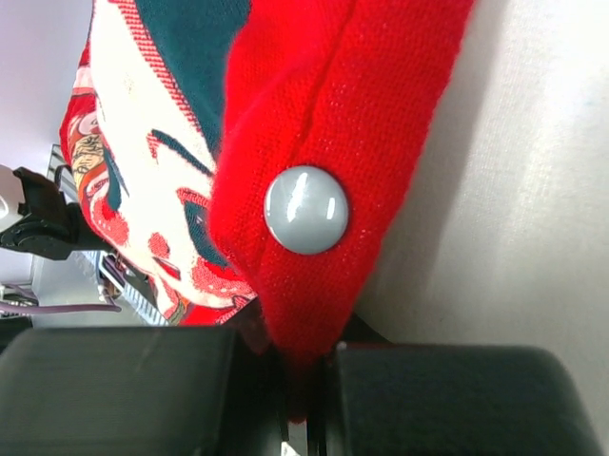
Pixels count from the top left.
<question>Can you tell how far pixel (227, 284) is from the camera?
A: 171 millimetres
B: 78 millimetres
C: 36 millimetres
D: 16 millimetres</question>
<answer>A: 171 millimetres</answer>
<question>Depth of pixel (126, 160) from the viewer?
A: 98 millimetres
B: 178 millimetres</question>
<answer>B: 178 millimetres</answer>
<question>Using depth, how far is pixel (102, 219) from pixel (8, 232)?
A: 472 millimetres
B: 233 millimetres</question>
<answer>B: 233 millimetres</answer>
